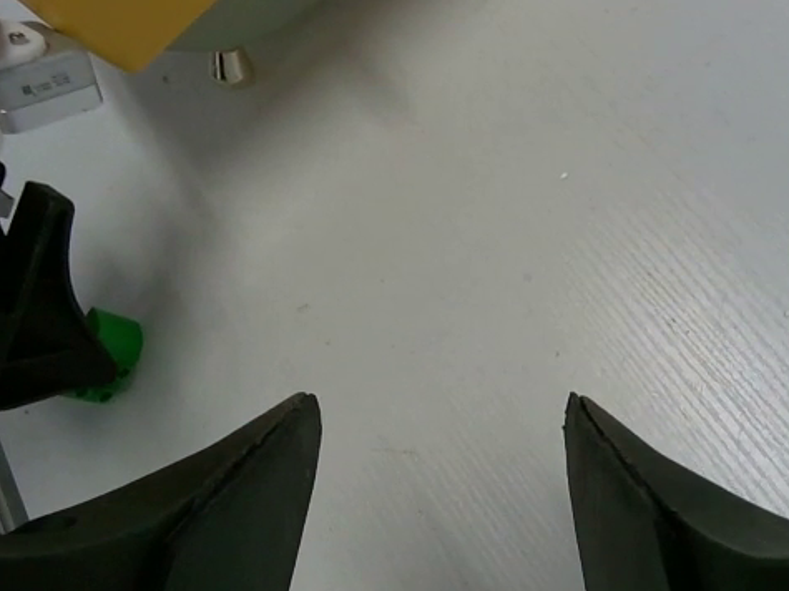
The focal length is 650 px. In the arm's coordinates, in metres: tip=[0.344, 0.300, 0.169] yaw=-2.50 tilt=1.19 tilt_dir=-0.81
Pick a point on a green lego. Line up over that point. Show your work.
Green lego: pixel (117, 337)
Where the gripper would land: (550, 470)
Error right in the image ≈ -0.237 m
Error up in the image ≈ 0.074 m
Image right, in the arm's axes = (cos(yaw), sin(yaw)) = (cos(-2.50), sin(-2.50)) = (-0.801, -0.598)
Image up, in the arm's axes = (-sin(yaw), cos(yaw)) = (0.598, -0.801)
Move = error right × image right + error up × image up = -0.237 × (-0.801, -0.598) + 0.074 × (0.598, -0.801) = (0.234, 0.082) m
Goal = tip + move = (0.344, 0.300) + (0.234, 0.082) = (0.578, 0.382) m
Length of the move = √(0.234² + 0.082²) = 0.248 m
Lined up to begin with (within 0.02 m)? 0.248 ≥ 0.02, so no
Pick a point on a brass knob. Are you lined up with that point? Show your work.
Brass knob: pixel (233, 67)
Where the gripper would land: (550, 470)
Error right in the image ≈ -0.183 m
Error up in the image ≈ 0.241 m
Image right, in the arm's axes = (cos(yaw), sin(yaw)) = (cos(-2.50), sin(-2.50)) = (-0.801, -0.598)
Image up, in the arm's axes = (-sin(yaw), cos(yaw)) = (0.598, -0.801)
Move = error right × image right + error up × image up = -0.183 × (-0.801, -0.598) + 0.241 × (0.598, -0.801) = (0.291, -0.084) m
Goal = tip + move = (0.344, 0.300) + (0.291, -0.084) = (0.635, 0.216) m
Length of the move = √(0.291² + (-0.084)²) = 0.303 m
Lined up (within 0.02 m)? 0.303 ≥ 0.02, so no
